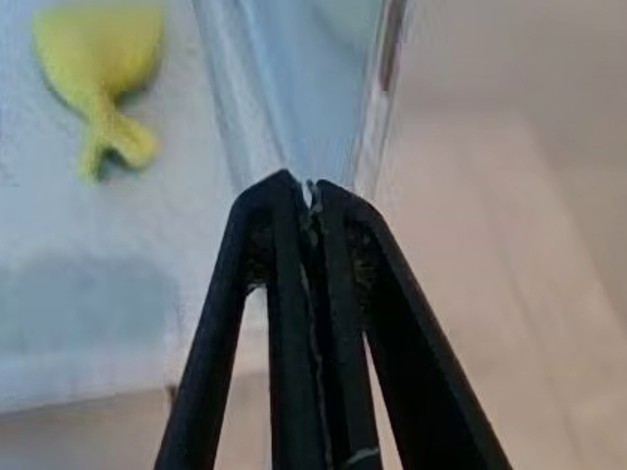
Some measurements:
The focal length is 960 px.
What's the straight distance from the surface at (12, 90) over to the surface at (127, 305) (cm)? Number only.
13
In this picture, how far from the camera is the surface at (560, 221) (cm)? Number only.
33
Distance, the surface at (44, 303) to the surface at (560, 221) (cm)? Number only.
20
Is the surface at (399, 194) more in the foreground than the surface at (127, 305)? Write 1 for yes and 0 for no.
1
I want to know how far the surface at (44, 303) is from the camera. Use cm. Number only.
37
